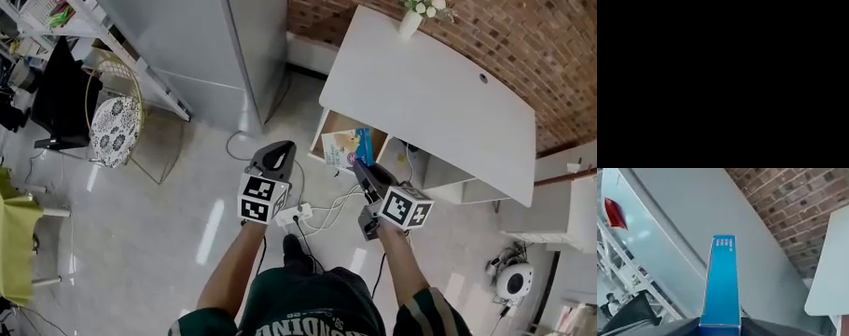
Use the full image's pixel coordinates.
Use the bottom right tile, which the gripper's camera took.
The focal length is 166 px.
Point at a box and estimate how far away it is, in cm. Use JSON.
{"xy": [721, 283], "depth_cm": 10.9}
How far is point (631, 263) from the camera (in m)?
0.969
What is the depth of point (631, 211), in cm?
62.8
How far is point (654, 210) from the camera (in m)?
0.576
